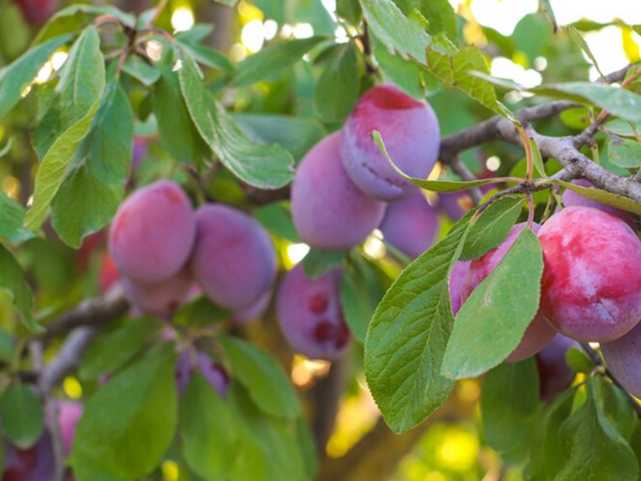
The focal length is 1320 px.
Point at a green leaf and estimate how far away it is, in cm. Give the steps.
Pixel: (414, 337)
Opposite edges: (392, 429), (464, 216)
Size in the image = √((464 − 392)² + (429 − 216)²) = 225 px
True size ≈ 7.8 cm
Depth = focal length × true size / size in the image = 1320 × 7.8 / 225 = 45.8 cm
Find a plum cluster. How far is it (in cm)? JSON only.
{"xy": [594, 302], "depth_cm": 42.6}
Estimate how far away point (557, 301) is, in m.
0.435
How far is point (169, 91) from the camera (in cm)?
58.9
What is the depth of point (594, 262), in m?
0.428
